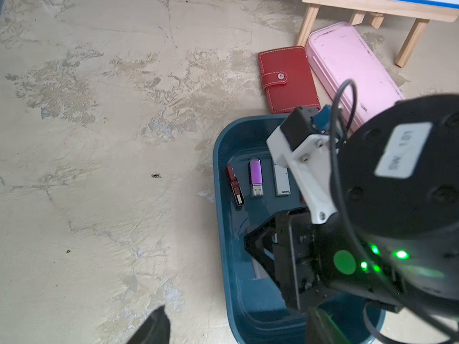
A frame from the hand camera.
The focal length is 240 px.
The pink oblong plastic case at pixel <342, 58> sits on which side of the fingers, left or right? right
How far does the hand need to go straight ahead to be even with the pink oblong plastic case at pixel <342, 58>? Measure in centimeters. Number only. 34
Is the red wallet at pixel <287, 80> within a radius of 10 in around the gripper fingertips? no
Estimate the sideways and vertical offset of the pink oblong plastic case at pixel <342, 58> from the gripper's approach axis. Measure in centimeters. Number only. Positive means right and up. (15, 9)
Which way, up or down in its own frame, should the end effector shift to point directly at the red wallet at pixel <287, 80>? up
